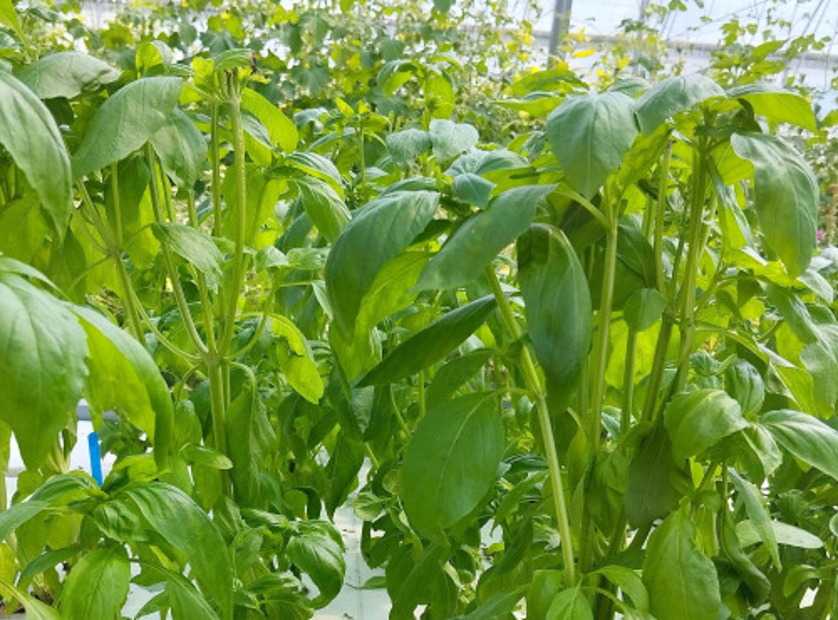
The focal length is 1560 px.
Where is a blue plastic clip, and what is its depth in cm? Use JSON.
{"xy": [94, 458], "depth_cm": 119.5}
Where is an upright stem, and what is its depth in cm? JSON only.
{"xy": [543, 424], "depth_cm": 82.1}
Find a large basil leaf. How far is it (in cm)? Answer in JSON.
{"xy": [555, 307], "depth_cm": 75.5}
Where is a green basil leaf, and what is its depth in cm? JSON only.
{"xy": [451, 461], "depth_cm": 79.7}
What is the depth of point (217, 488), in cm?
99.2
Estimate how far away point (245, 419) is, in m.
0.963
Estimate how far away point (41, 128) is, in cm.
68.2
